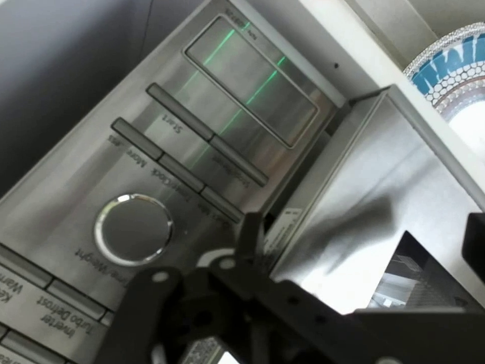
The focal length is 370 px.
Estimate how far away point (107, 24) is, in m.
0.226
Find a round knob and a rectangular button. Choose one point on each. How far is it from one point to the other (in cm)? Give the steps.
Round knob: pixel (134, 225), depth ≈ 14.6 cm
Rectangular button: pixel (1, 254), depth ≈ 13.3 cm
Difference across the image ≈ 4.3 cm
Depth difference = 14.6 − 13.3 = 1.3 cm
Total distance = √(difference across the image² + depth difference²) = √(4.3² + 1.3²) = 4.5 cm
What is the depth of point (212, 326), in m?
0.116
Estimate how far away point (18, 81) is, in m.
0.180
